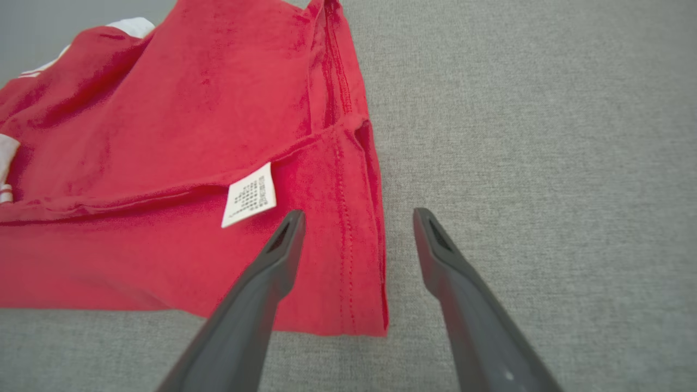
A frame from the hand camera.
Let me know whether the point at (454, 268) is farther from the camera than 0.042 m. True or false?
True
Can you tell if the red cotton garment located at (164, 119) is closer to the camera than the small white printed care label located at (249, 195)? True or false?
False
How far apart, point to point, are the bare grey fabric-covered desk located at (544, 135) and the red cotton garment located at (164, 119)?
0.248 m
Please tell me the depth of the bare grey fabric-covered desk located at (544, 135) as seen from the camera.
0.149 m
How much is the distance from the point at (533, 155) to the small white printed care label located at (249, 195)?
0.153 m
